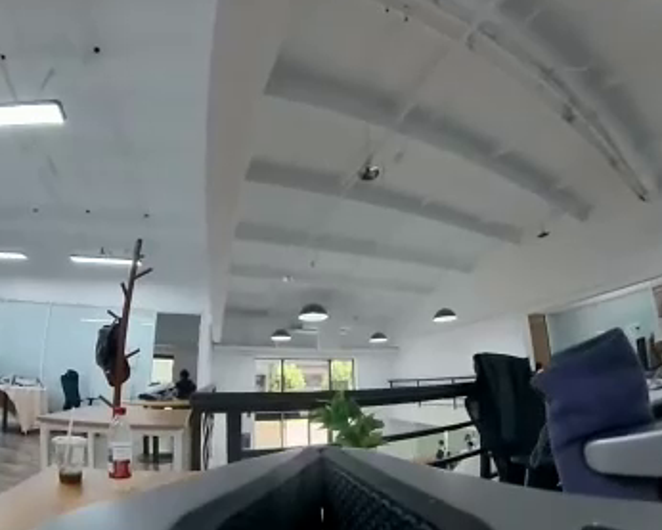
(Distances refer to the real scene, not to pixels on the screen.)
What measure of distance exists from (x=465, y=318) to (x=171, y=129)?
665.5 centimetres

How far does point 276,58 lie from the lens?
2.327 metres

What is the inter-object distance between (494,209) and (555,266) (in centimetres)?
251.4

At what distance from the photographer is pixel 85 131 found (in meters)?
2.564

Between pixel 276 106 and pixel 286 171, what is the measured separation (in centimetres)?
109.5

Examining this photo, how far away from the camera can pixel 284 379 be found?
5.525 m

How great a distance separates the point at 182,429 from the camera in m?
1.426

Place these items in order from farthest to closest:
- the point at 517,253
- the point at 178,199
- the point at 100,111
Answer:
1. the point at 517,253
2. the point at 178,199
3. the point at 100,111

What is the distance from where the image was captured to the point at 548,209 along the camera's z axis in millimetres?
4561

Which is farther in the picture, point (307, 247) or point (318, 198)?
point (307, 247)

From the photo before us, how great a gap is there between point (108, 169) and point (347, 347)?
17.863 feet

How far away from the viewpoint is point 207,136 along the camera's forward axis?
4.226 ft

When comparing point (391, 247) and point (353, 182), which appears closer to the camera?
point (353, 182)

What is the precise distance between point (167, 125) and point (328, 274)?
168.44 inches

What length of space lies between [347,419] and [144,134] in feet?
11.645

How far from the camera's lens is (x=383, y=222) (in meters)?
4.922

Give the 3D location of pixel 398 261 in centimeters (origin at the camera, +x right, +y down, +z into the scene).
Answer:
(138.5, -9.4, 587.3)

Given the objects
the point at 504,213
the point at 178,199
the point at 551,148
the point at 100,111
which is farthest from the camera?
the point at 504,213

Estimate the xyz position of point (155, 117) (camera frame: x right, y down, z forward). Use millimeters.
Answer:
(-1807, -1615, 2679)

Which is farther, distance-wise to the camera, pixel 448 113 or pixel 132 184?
pixel 132 184

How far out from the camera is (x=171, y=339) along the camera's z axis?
4.971 metres

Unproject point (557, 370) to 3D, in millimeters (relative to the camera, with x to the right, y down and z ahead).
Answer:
(162, 69, 167)

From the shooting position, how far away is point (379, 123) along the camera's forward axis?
2.885 m
